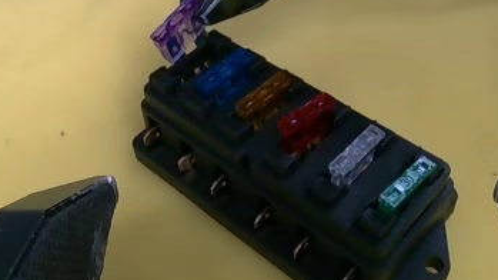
Return the name of the smaller real object: the fuse box at pixel <337, 200> or the tiny purple plastic fuse at pixel <183, 26>.

The tiny purple plastic fuse.

To put the fuse box at pixel <337, 200> at the red fuse at pixel <306, 126>, which way in the frame must it move? Answer with up or down.

Up.

As the image shows it, is the fuse box at pixel <337, 200> left or right of the green fuse at pixel <417, 173>?

Left.

Is the fuse box at pixel <337, 200> positioned on the right or on the left of the tiny purple plastic fuse at pixel <183, 26>, as seen in the image?

Right.

With the red fuse at pixel <306, 126> as reference, answer right or left: where is the green fuse at pixel <417, 173> in the image?

Right.

